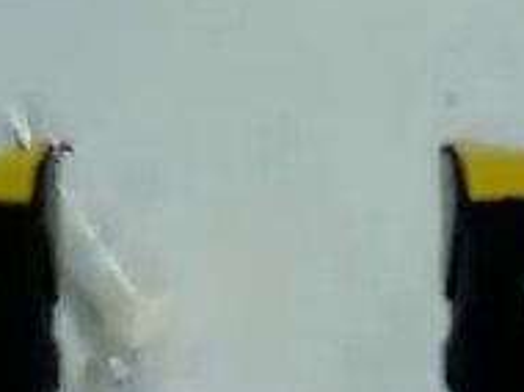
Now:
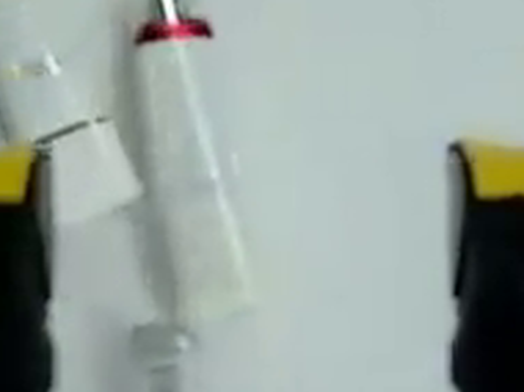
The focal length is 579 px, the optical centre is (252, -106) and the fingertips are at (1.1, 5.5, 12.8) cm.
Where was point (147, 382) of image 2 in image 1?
out of view
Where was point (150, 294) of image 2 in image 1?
[88, 345]
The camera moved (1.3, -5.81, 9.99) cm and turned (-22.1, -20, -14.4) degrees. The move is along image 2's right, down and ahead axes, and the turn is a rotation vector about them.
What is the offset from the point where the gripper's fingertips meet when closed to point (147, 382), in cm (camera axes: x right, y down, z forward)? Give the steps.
Same point in image 1: out of view, so can't triangulate
Estimated depth ≈ 15.1 cm
Right of the camera ≈ -3.8 cm
Down from the camera ≈ 17.6 cm
Offset = (right, down, depth) - fingertips = (-3.8, 17.6, 15.1) - (1.1, 5.5, 12.8) = (-4.9, 12.1, 2.3) cm
If I closed now, would that point be between the fingertips? no
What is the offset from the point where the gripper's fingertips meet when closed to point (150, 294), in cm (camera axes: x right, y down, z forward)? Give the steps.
Same point in image 1: (88, 345)
Lens distortion: too large to triangulate
Estimated depth ≈ 19.8 cm
Right of the camera ≈ -4.3 cm
Down from the camera ≈ 16.8 cm
Offset = (right, down, depth) - fingertips = (-4.3, 16.8, 19.8) - (1.1, 5.5, 12.8) = (-5.4, 11.3, 7.0) cm
If I closed now, would that point be between the fingertips? no
